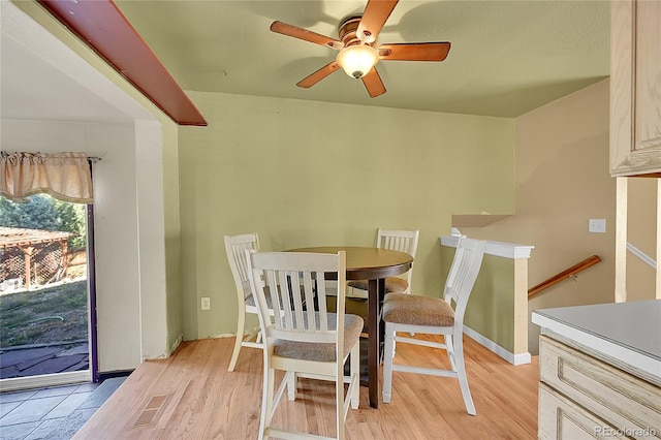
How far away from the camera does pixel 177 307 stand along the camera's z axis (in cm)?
251

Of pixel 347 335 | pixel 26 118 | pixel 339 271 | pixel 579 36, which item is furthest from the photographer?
pixel 26 118

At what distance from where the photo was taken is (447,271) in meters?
3.06

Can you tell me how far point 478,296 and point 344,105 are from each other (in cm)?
226

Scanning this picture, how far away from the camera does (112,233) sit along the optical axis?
9.27ft

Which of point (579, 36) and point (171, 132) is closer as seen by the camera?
point (579, 36)

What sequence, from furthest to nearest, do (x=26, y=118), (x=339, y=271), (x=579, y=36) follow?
(x=26, y=118) → (x=579, y=36) → (x=339, y=271)

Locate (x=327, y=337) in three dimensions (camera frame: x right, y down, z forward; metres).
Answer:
(-0.01, 0.53, 1.27)

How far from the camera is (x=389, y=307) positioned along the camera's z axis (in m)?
1.80

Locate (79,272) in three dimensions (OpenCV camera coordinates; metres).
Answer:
(-2.51, 0.52, 2.82)

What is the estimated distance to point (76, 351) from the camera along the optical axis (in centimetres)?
285

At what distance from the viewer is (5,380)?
2680mm

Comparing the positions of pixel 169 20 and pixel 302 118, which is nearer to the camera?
pixel 169 20

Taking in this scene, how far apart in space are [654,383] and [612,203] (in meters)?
2.53

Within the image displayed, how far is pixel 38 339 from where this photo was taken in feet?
9.29

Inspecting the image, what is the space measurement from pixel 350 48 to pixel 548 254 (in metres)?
2.91

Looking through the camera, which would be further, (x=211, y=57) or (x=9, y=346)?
(x=9, y=346)

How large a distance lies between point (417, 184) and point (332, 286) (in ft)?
4.98

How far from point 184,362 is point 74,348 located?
1550 mm

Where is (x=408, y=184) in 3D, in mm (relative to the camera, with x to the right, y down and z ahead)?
(847, -387, 3068)

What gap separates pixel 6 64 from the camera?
1.73 m

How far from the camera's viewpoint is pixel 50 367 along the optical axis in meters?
2.79

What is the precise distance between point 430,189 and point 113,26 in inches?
112
